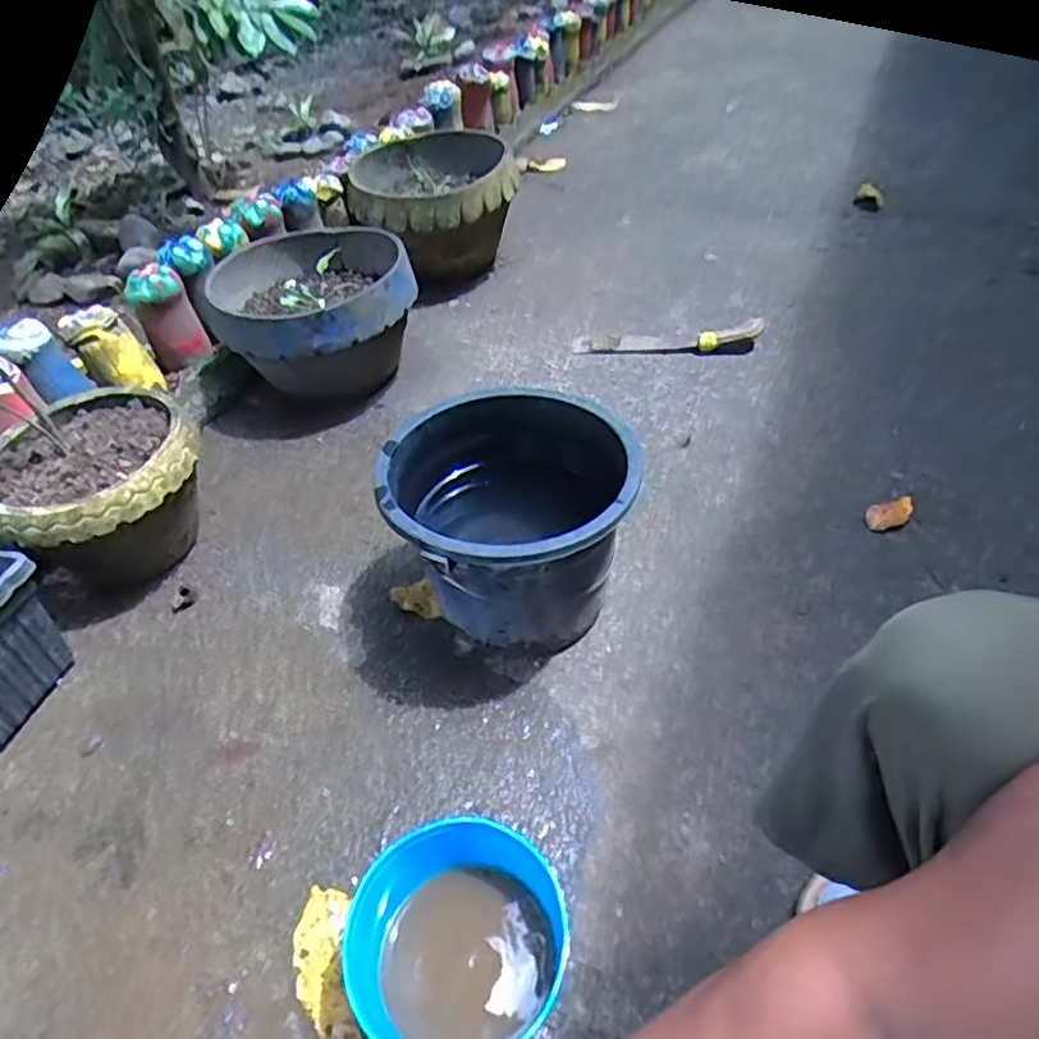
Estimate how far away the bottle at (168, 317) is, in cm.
124.5
